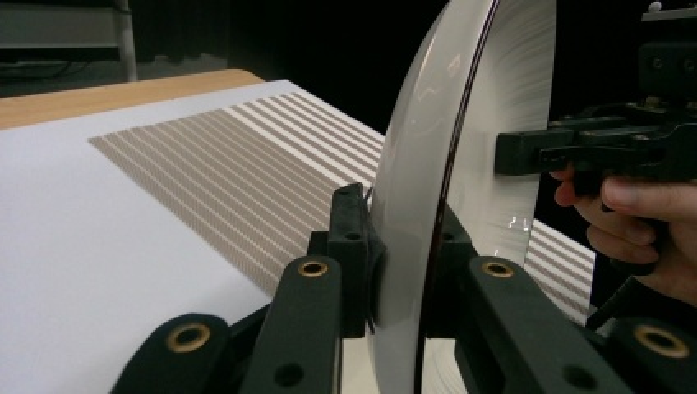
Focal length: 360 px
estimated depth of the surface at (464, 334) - 75 millimetres
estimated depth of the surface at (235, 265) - 268 millimetres
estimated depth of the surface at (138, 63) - 1554 millimetres
